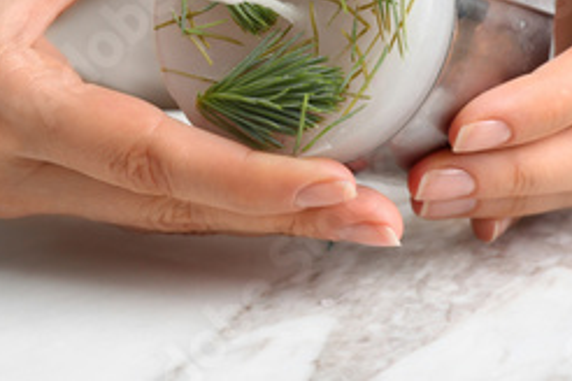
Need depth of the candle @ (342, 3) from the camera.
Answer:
46.8 cm
